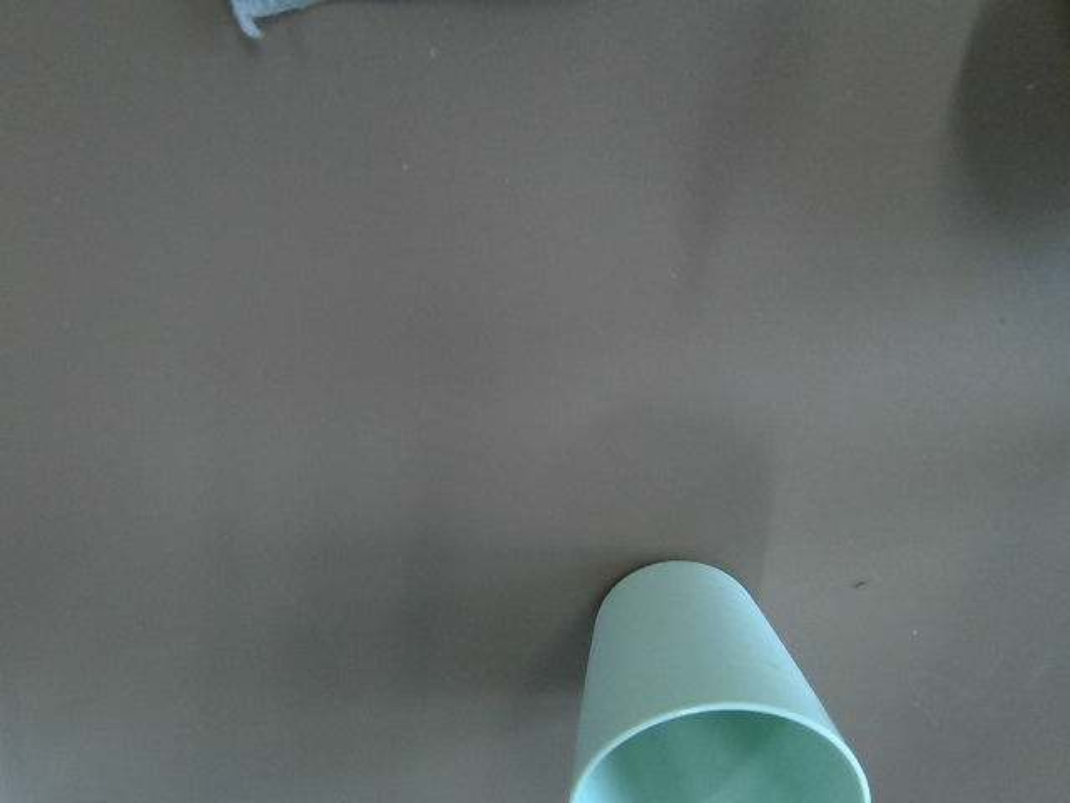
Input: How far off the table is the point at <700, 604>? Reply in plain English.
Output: The point at <700, 604> is 32 mm above the table.
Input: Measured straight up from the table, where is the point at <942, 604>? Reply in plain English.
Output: Measured up from the table, the point at <942, 604> is at 0 mm.
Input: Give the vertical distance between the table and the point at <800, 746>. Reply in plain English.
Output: The point at <800, 746> is 50 mm above the table.
